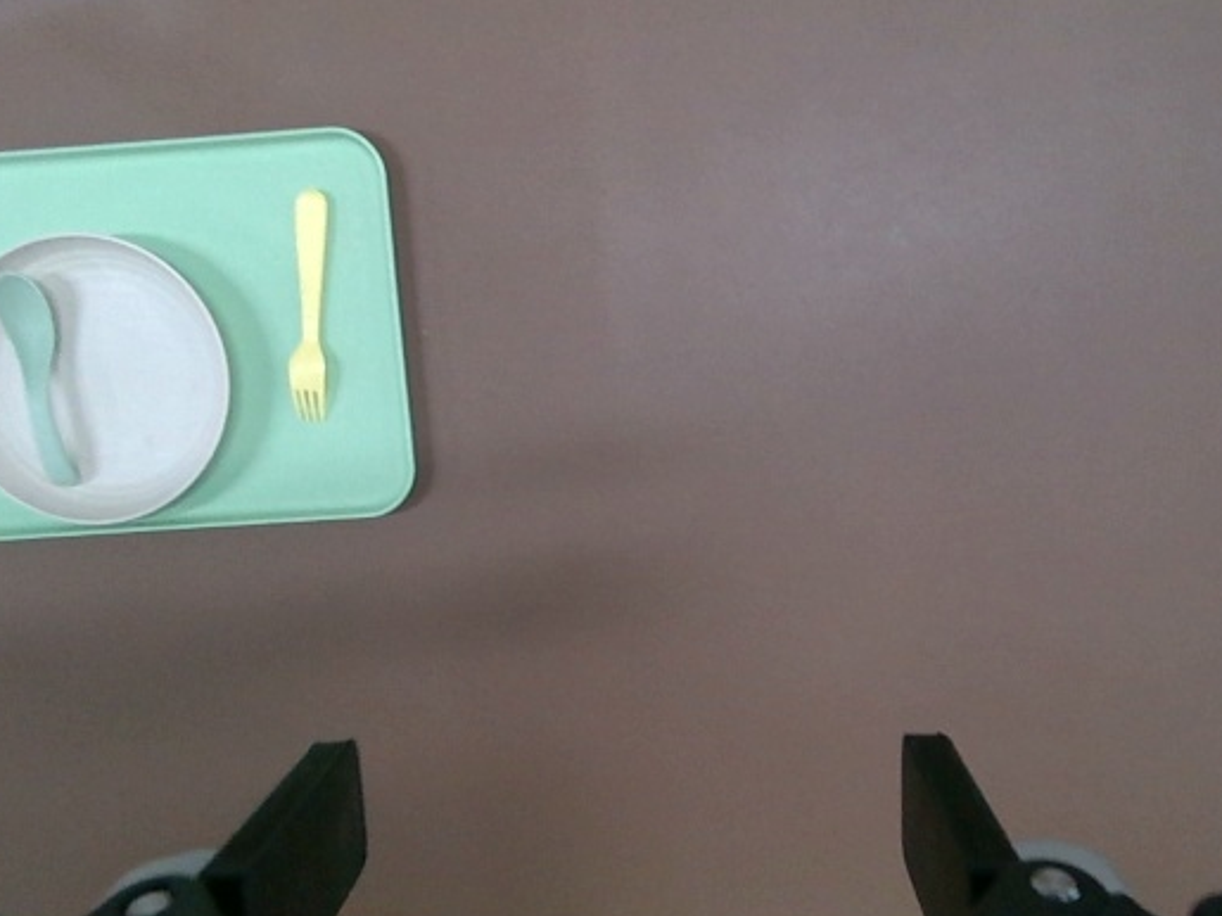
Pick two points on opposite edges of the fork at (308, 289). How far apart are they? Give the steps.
Real size ~ 15.7 cm
Edges: (308, 191), (308, 421)
Size in the image = 421 - 191 = 230 px
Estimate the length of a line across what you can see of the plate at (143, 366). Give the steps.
Real size ~ 19.8 cm
Edges: (85, 236), (85, 523)
Size in the image = 523 - 236 = 287 px
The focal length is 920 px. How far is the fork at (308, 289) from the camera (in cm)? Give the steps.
Distance from the camera = focal length * real size / size in the image = 920 * 15.7 / 230 = 62.8 cm
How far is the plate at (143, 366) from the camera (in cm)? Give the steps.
Distance from the camera = focal length * real size / size in the image = 920 * 19.8 / 287 = 63.5 cm
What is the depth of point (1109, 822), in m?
0.659
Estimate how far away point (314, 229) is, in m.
0.619
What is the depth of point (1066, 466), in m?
0.632
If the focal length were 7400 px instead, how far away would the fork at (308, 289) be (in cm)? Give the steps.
Distance from the camera = focal length * real size / size in the image = 7400 * 15.7 / 230 = 505.1 cm
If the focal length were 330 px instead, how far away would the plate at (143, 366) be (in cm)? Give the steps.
Distance from the camera = focal length * real size / size in the image = 330 * 19.8 / 287 = 22.8 cm
